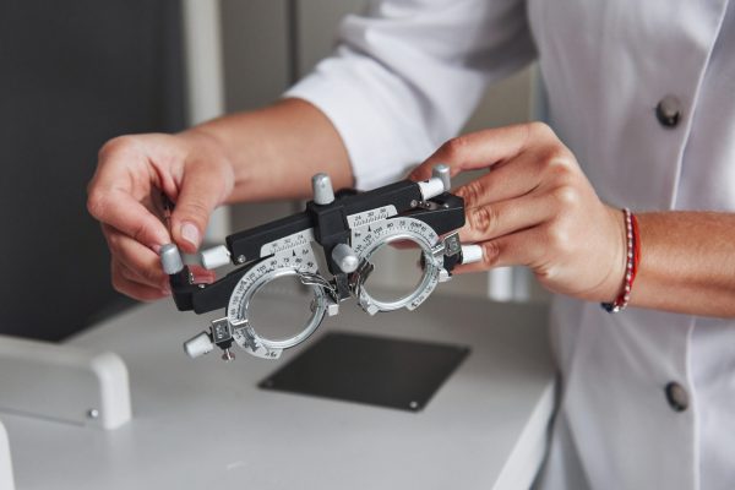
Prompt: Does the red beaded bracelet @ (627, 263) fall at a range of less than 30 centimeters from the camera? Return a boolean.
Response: false

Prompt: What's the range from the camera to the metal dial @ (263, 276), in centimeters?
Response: It's 64.5 centimeters away.

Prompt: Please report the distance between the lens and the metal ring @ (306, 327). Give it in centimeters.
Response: About 66.7 centimeters from the camera.

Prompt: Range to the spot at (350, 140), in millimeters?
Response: Depth: 932 millimeters.

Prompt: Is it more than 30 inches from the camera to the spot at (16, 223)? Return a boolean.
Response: true

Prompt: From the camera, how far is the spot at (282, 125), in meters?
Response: Estimated at 0.905 meters.

